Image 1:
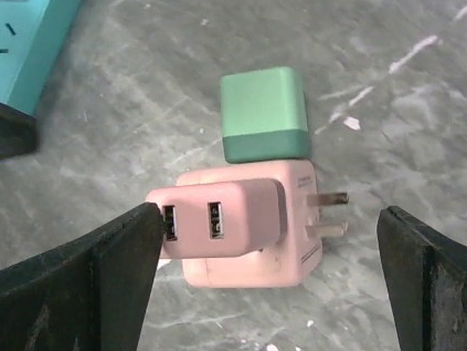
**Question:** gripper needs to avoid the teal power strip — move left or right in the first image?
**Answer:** right

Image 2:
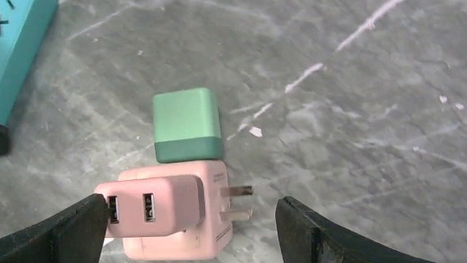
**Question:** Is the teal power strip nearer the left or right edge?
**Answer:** left

